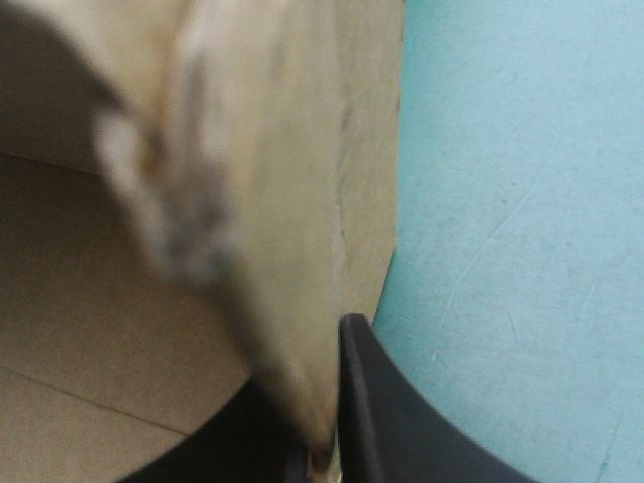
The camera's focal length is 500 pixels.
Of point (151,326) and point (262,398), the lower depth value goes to point (262,398).
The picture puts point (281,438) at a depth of 7 cm.
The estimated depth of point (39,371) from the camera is 21 cm.
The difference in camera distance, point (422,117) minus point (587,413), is 7 cm.
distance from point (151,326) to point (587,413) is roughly 17 cm
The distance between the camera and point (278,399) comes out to 8 cm.
